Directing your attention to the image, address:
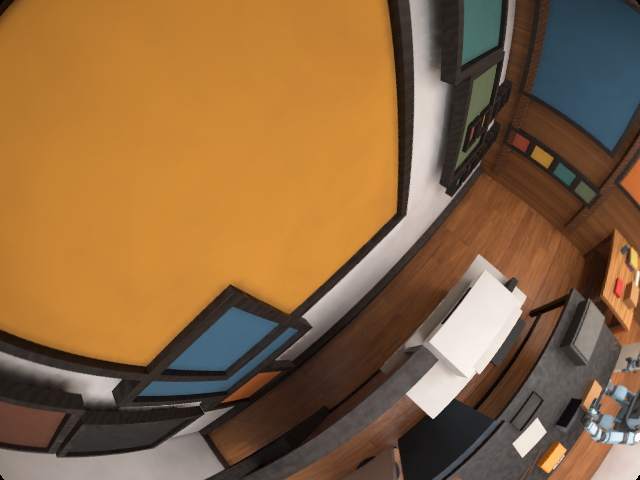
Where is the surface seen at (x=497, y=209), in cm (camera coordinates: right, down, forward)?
(222.3, -38.2, 240.7)

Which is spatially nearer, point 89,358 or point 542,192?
point 89,358

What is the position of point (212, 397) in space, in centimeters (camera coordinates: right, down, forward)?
(-59.6, 87.4, 103.3)

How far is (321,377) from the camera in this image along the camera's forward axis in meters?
2.113

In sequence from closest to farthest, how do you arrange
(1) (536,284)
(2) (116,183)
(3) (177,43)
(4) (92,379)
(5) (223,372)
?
(3) (177,43)
(2) (116,183)
(4) (92,379)
(5) (223,372)
(1) (536,284)

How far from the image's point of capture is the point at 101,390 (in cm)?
59.4

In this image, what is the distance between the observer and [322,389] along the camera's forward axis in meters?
2.053

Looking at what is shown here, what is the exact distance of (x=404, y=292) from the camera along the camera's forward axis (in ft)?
7.571

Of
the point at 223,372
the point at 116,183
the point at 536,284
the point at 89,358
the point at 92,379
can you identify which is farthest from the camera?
the point at 536,284

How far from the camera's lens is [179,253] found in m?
0.450

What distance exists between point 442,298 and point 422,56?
215.6 cm

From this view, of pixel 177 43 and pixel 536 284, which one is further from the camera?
pixel 536 284

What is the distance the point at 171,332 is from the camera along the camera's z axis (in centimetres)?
57.0

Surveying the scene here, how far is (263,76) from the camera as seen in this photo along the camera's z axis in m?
0.337

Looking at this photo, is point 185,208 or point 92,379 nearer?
point 185,208

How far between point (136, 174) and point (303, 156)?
0.355 meters

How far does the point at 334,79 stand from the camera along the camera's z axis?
0.430 m

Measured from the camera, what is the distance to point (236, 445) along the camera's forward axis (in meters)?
1.884

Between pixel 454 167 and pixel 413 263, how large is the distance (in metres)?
1.336

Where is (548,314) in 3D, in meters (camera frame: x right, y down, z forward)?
(2.533, 0.826, 1.693)

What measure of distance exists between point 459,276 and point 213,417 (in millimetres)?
3035

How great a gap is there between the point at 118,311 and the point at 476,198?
3.330 metres

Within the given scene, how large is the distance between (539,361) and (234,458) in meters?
3.126
